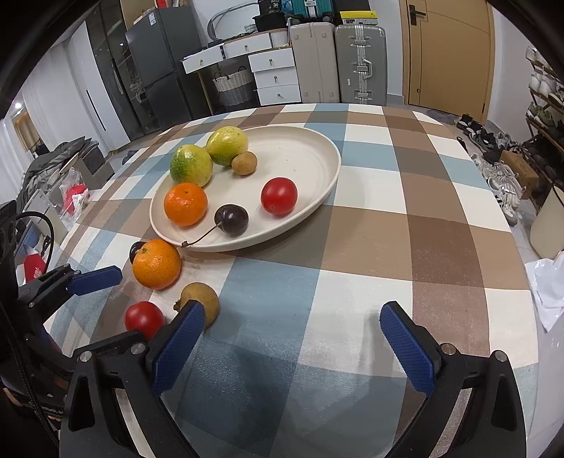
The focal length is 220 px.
grip width for the red tomato located at (279, 196) ... 2.8 centimetres
the white plate distance from viewpoint ... 23.2 centimetres
lens-to-red tomato located at (279, 196) distance ... 16.1 centimetres
